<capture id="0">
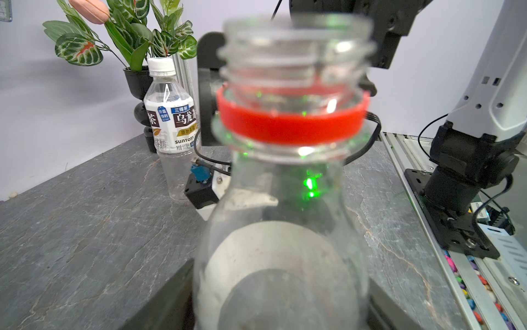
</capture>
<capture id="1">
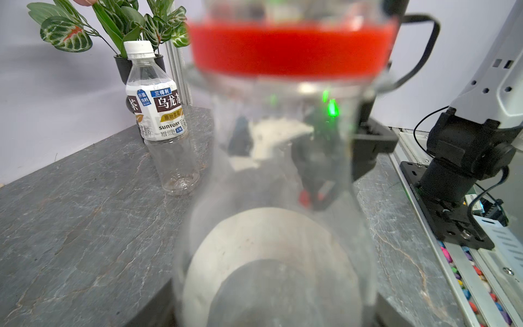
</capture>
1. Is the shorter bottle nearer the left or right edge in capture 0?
left
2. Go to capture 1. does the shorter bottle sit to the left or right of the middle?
left
